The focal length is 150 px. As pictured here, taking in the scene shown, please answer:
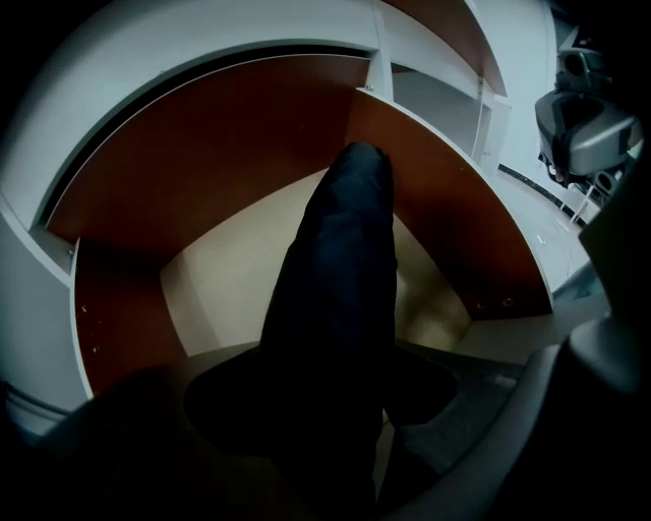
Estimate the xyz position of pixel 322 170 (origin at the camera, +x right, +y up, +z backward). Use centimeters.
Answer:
(-0.4, 12.4, -18.9)

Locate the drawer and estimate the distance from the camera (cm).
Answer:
(432,178), 11.0 cm

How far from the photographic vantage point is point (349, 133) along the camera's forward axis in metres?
0.150

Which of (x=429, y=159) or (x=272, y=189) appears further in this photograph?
(x=272, y=189)

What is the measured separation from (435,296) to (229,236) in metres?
0.239

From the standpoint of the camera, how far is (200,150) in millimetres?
84

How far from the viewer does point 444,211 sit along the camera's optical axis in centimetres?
11.9

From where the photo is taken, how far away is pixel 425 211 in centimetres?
13.6

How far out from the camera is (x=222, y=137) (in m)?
0.088

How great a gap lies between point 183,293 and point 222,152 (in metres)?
0.146

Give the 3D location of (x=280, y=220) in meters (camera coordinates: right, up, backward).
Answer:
(-0.050, 0.046, -0.162)

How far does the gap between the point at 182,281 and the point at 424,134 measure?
27.2 centimetres

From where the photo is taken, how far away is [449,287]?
15.4 centimetres

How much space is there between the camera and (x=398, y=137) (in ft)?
0.361

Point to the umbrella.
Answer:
[336, 265]

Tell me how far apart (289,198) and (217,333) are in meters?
0.163

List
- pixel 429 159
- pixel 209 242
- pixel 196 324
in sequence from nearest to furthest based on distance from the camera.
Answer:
pixel 429 159
pixel 196 324
pixel 209 242

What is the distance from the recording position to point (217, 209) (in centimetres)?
14.0

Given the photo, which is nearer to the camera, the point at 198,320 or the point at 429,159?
the point at 429,159
